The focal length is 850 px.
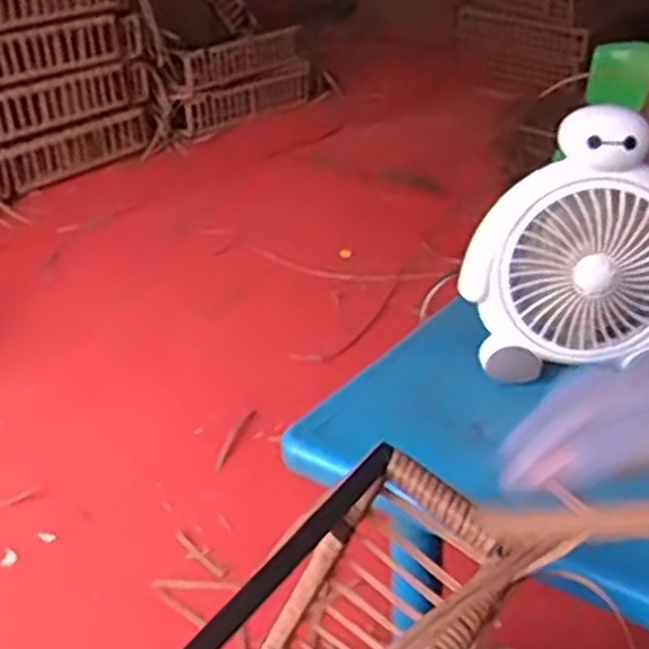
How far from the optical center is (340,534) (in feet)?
2.23

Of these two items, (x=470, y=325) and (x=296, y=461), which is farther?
(x=470, y=325)

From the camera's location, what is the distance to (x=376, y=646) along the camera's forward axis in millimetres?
1105

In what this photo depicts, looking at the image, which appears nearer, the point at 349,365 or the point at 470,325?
the point at 470,325

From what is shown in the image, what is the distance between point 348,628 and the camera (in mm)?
1109

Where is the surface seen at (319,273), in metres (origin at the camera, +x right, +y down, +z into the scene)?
(-0.010, -0.135, 2.276)

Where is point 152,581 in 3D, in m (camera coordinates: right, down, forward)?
(-0.271, 0.412, 1.365)

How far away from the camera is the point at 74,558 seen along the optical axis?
4.626 ft

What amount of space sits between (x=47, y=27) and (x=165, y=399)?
1.49m

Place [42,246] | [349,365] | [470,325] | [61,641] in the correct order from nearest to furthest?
[470,325]
[61,641]
[349,365]
[42,246]

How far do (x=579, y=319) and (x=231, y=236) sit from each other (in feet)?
5.63

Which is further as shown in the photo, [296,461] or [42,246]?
[42,246]

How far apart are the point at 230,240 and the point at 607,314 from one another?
5.627 feet

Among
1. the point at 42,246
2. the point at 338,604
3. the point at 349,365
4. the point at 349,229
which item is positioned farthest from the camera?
the point at 42,246

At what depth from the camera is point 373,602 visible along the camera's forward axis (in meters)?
1.06

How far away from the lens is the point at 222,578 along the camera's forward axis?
134.2 centimetres

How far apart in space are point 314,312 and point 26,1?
132.1 cm

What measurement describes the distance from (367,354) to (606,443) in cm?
97.7

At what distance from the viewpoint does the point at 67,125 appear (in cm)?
277.4

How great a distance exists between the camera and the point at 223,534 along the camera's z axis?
1.42 metres

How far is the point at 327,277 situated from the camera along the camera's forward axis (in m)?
2.24

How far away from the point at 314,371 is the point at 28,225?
48.10 inches

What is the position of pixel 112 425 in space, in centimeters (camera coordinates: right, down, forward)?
(-40.7, 19.7, 167.8)
